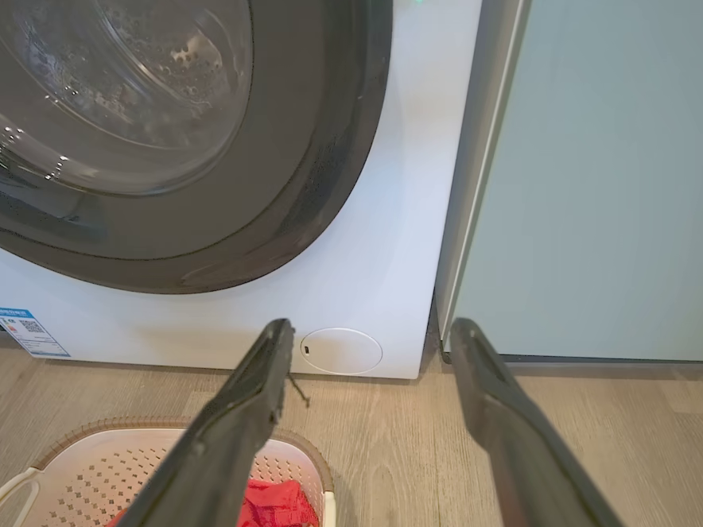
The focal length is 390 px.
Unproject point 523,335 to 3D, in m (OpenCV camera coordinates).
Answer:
(0.230, 0.097, 0.512)

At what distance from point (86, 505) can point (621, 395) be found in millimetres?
726

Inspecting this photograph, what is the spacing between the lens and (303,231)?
0.349 m

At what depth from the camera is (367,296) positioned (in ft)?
1.503

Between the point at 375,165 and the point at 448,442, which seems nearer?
the point at 375,165

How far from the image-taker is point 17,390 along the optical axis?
0.611m

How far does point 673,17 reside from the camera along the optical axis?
0.880 feet

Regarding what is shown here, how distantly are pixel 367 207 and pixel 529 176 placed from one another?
0.155 meters

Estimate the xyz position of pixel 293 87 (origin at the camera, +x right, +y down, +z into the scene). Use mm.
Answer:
(-42, -125, 280)

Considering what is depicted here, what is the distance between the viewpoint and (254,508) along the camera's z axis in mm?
426

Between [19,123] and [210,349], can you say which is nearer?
[19,123]

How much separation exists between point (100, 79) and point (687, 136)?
516 millimetres

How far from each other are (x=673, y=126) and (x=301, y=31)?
0.320 metres

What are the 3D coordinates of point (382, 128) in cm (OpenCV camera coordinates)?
(2.6, -11.1, 32.0)

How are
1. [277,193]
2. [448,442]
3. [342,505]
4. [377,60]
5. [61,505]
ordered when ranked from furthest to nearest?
[448,442]
[342,505]
[61,505]
[277,193]
[377,60]

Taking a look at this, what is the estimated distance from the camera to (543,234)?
0.401 meters

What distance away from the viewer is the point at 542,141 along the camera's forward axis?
336 millimetres

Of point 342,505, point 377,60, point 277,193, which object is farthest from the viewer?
point 342,505

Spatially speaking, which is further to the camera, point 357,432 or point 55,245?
point 357,432

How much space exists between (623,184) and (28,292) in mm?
697

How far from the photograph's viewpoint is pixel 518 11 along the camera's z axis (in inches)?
10.82

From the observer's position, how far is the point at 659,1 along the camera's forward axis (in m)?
0.263

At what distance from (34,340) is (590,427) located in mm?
828
